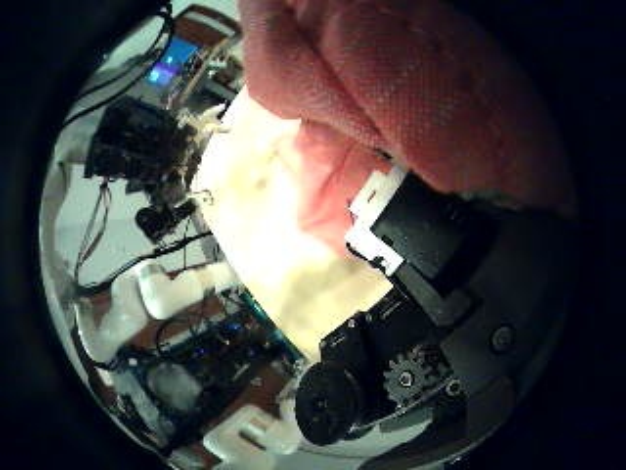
Q1. please estimate depth for pixel <253, 185>
In mm, please. Answer in JSON.
A1. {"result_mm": 364}

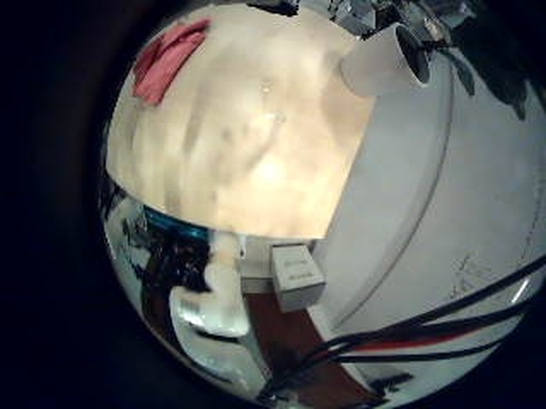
Q2. please estimate depth for pixel <251, 254>
In mm, please. Answer in JSON.
A2. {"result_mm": 1138}

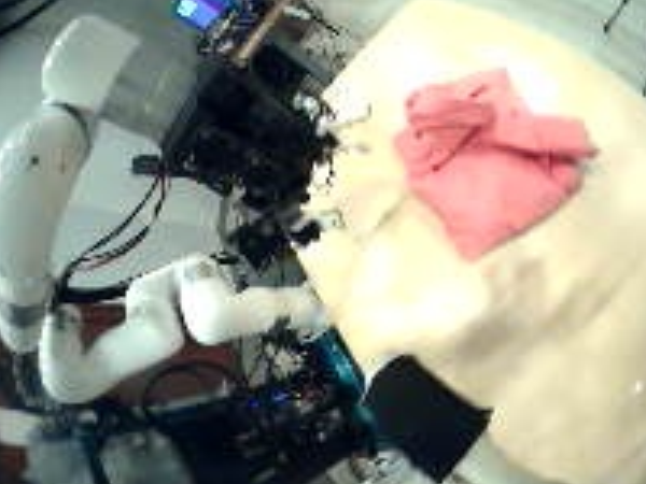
Q3. please estimate depth for pixel <411, 292>
In mm, please. Answer in JSON.
A3. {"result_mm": 409}

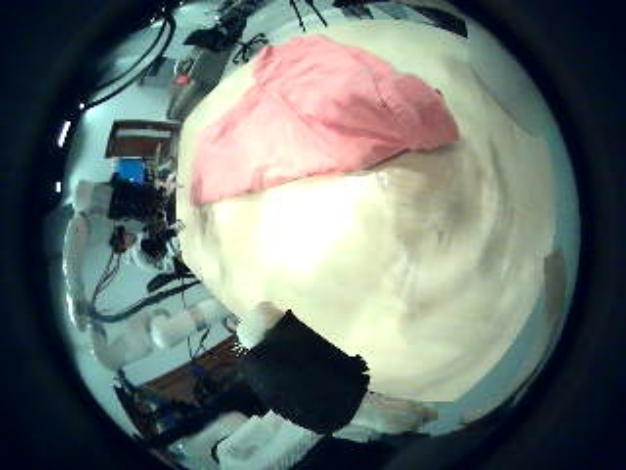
Q4. please estimate depth for pixel <341, 222>
In mm, please. Answer in JSON.
A4. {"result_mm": 192}

